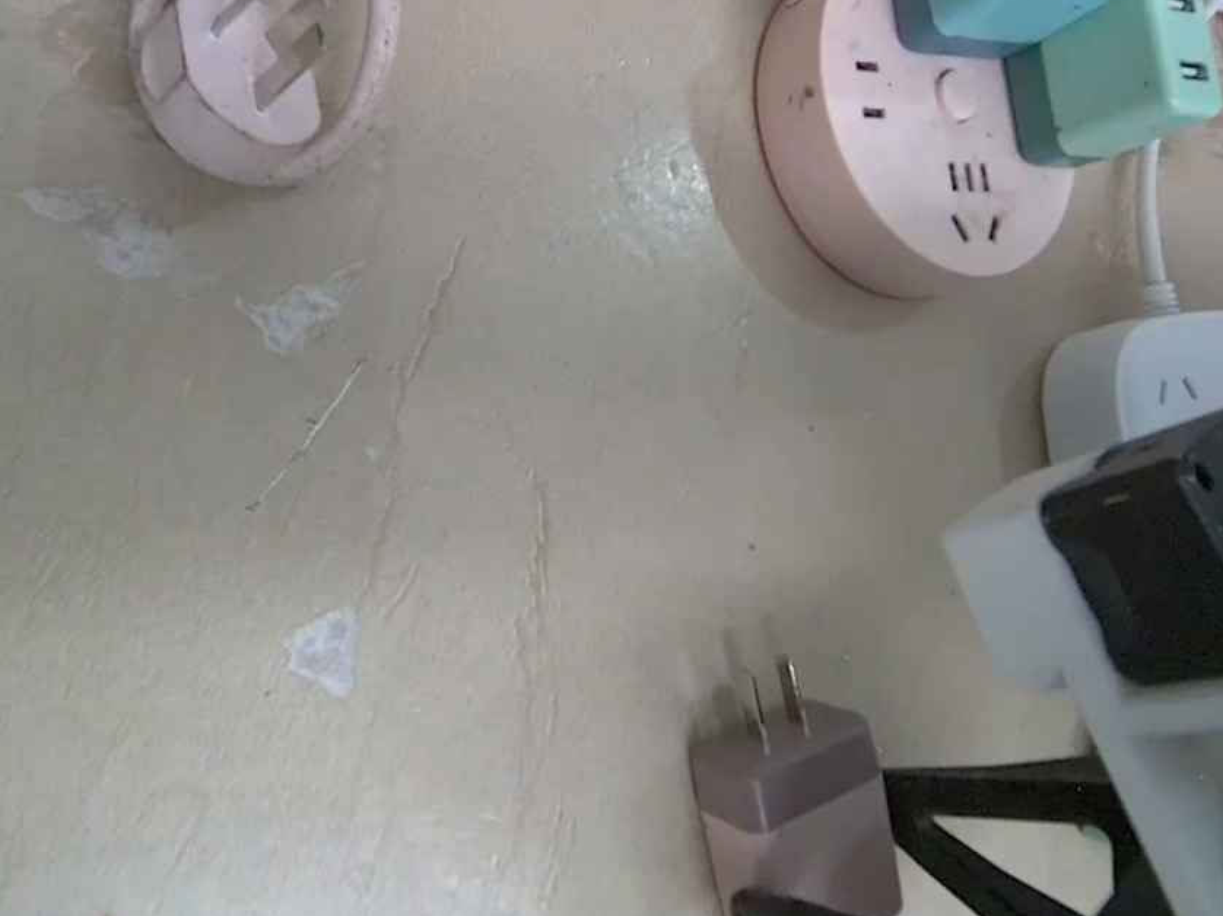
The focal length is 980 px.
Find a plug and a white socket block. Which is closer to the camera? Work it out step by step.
Plug: pixel (788, 819), depth ~ 22.6 cm
White socket block: pixel (1150, 379), depth ~ 30.0 cm
Comparison: 22.6 < 30.0
Answer: plug
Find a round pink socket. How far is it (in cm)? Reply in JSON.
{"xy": [907, 152], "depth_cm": 27.2}
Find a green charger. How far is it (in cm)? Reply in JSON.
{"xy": [1114, 70], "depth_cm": 26.4}
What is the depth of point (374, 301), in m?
0.233
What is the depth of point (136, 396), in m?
0.208
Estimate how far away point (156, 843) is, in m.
0.196
